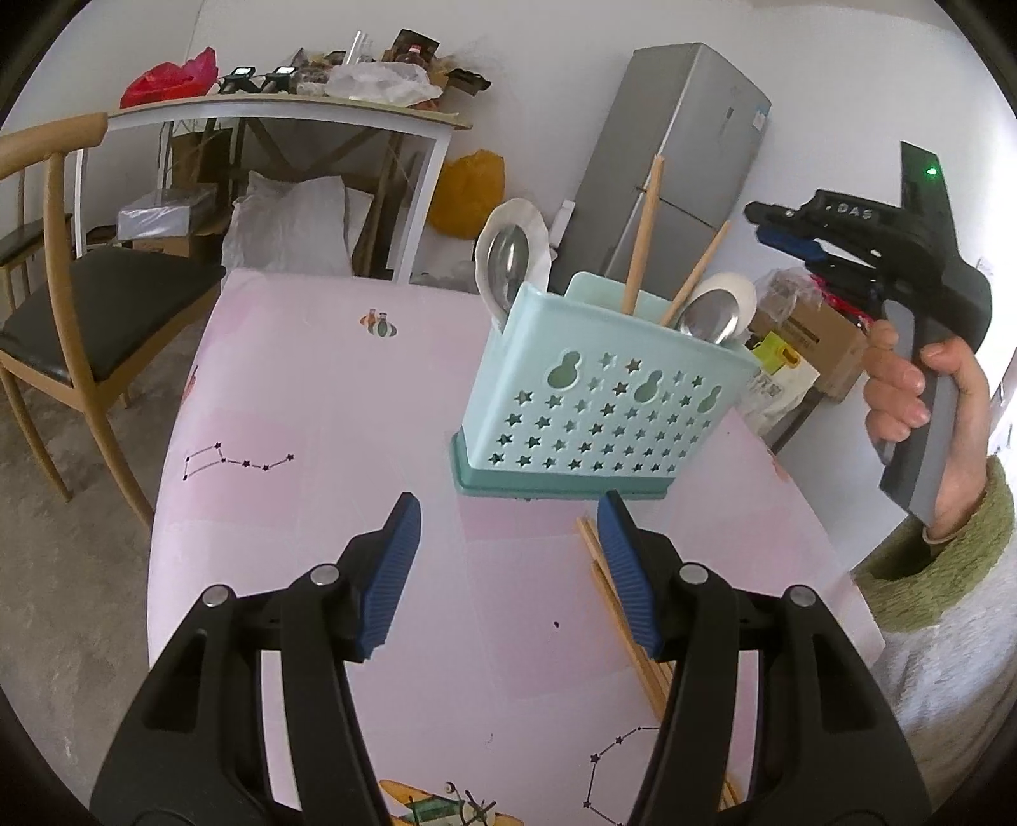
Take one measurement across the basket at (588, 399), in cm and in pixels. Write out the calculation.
Real size ≈ 15.5 cm
Opposite edges: (573, 497), (645, 293)
Size in pixels = sqrt((645 - 573)^2 + (497 - 293)^2) = 216 px
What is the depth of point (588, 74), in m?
1.546
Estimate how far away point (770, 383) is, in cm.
115.6
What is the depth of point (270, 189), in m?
1.035
